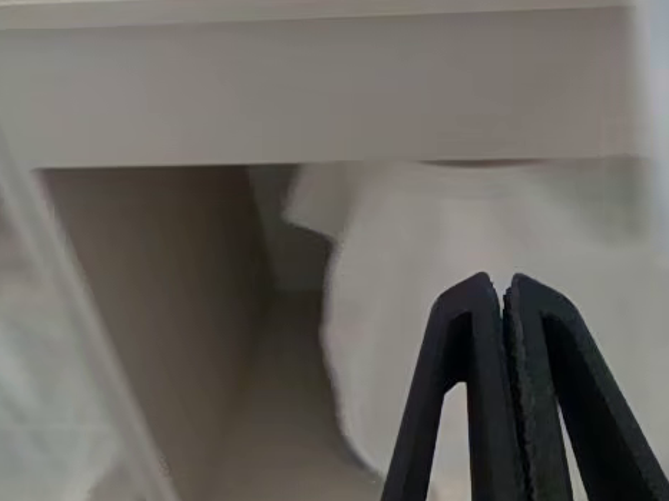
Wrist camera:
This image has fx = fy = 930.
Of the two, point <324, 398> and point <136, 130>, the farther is point <324, 398>.
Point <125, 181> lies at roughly 28.1 in from the camera.
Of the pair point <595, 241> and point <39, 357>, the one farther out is point <39, 357>.
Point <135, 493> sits 33.3 in from the camera.
